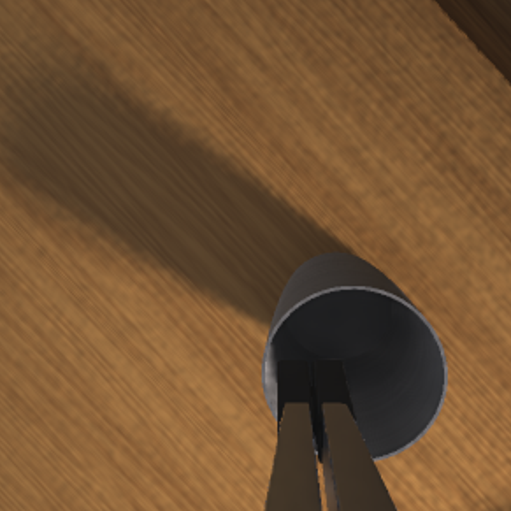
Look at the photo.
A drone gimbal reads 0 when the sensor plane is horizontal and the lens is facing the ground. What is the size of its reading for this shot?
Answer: ~12°.
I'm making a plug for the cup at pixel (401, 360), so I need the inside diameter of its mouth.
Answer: ~66 mm.
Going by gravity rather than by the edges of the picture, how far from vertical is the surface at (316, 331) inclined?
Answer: ~90°.
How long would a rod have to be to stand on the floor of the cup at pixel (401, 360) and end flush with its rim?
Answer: ~89 mm.
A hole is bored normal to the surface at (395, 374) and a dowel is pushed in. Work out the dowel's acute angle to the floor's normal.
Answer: ~88°.
